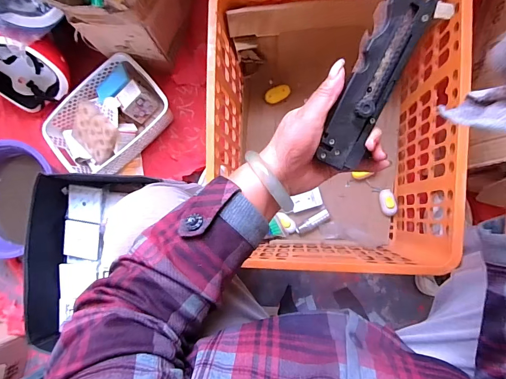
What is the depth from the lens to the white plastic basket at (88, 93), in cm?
82.5
